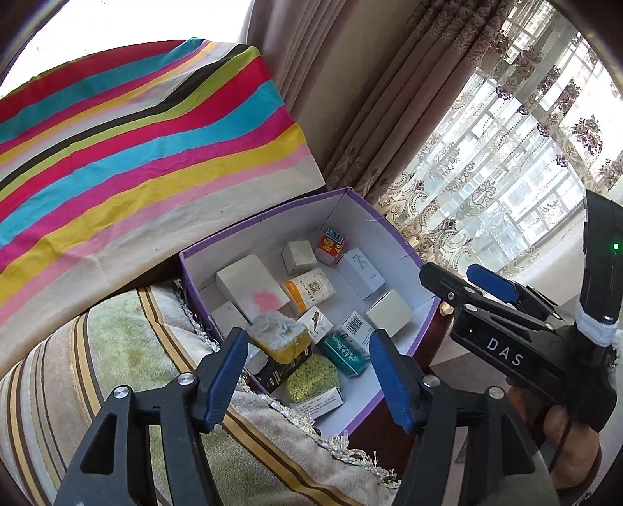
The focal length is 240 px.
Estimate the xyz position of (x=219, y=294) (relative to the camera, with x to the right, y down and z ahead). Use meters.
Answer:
(-0.118, 0.033, 0.307)

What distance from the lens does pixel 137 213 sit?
220 millimetres

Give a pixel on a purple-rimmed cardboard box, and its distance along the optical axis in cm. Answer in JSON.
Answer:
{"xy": [272, 230], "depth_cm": 33.2}

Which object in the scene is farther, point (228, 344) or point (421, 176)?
point (421, 176)

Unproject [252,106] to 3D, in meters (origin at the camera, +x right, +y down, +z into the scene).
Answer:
(-0.102, -0.301, 0.361)

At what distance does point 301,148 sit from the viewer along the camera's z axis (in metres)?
0.376

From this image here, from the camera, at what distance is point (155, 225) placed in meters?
0.223

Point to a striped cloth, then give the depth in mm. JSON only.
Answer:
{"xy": [136, 155], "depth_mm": 261}

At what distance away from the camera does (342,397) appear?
286 mm

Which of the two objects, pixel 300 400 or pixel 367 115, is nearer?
pixel 300 400

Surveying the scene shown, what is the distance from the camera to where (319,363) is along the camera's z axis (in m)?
0.312

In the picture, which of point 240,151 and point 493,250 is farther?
point 493,250

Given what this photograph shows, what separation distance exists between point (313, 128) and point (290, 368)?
0.856 meters

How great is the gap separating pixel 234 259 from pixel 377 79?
2.968 ft

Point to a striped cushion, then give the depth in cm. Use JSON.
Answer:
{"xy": [116, 350], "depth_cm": 10.8}

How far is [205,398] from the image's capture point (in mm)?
65

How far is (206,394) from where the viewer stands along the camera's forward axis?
66 millimetres

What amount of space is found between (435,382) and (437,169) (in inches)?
41.00

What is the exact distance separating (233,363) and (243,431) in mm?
47

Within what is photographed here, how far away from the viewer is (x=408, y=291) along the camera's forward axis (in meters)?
0.395
